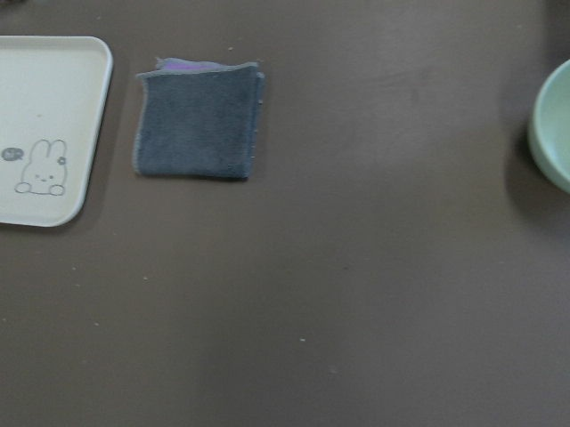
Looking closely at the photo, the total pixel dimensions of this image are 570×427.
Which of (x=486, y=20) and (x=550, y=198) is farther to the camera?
(x=486, y=20)

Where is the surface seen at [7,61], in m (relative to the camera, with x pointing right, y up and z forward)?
(-0.329, 0.178, 0.483)

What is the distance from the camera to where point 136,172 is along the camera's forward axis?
432 mm

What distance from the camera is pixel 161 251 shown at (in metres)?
0.411

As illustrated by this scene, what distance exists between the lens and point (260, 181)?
41.3 cm

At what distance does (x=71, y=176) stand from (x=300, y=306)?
10.92 inches

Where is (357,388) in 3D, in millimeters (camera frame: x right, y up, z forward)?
(62, -154, 359)

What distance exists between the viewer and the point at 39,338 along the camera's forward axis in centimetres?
40.8

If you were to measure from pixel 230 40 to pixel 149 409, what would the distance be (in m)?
0.385

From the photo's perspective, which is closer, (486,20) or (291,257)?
(291,257)

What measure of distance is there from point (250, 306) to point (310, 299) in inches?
2.23

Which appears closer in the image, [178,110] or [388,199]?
[388,199]

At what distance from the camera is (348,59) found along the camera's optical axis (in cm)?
43.0

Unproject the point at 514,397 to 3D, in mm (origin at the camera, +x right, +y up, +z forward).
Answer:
(191, -155, 343)

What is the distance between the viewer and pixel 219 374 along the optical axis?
37.8cm

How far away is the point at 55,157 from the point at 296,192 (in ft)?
0.870

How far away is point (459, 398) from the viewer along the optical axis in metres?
0.348

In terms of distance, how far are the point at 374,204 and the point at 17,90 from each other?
42.3 cm

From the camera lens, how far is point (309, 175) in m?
0.408

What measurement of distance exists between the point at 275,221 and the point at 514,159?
23.2 centimetres

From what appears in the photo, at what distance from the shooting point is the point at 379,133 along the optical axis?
1.338 feet
